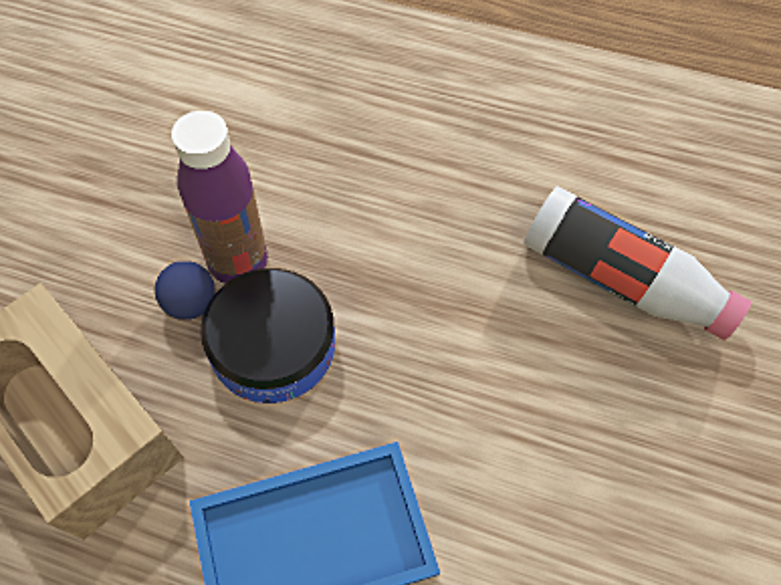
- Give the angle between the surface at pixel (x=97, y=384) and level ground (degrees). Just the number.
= 0
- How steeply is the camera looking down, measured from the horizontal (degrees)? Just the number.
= 62
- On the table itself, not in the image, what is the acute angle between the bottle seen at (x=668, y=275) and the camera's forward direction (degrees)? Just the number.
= 61
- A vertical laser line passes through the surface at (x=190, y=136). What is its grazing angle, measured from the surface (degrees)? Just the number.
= 90
